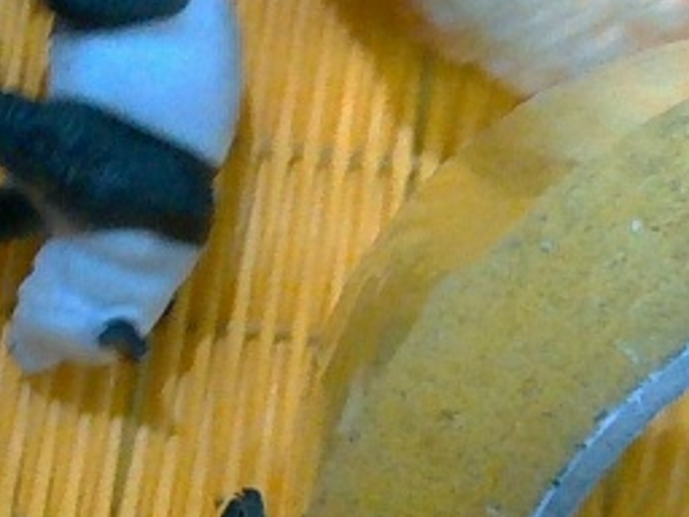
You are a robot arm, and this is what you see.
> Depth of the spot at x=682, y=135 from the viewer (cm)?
7.2 cm
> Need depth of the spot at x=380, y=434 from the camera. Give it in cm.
7.4 cm
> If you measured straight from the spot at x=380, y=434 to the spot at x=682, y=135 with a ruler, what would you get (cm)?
2.8 cm
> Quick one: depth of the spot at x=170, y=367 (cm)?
19.2 cm
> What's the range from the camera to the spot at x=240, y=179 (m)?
0.195 m
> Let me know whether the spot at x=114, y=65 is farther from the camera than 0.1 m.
yes
